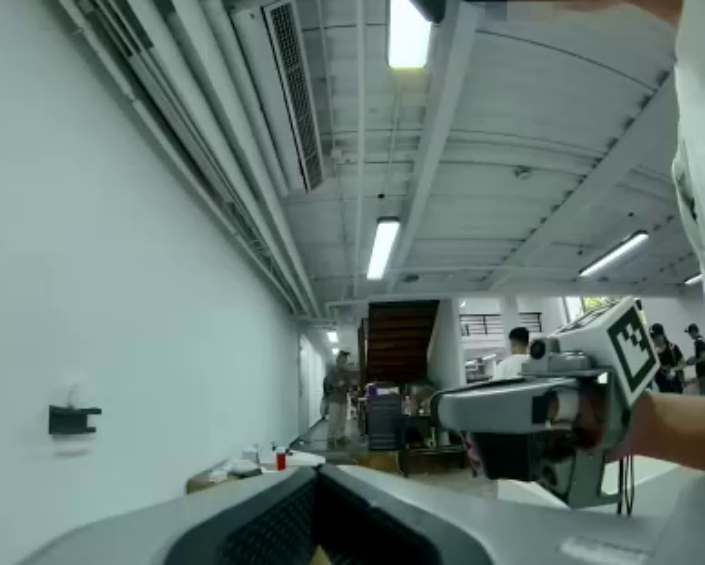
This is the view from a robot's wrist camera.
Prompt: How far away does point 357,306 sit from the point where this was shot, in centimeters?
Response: The estimated depth of point 357,306 from the camera is 438.8 centimeters.

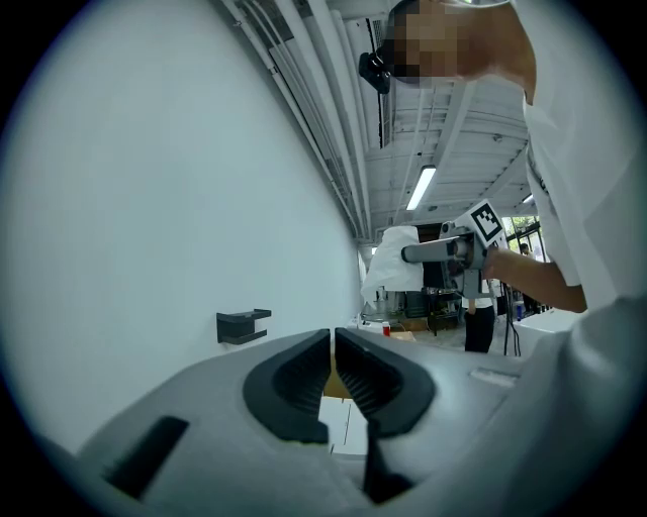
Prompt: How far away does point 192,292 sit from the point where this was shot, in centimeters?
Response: The estimated depth of point 192,292 from the camera is 34.6 centimeters.

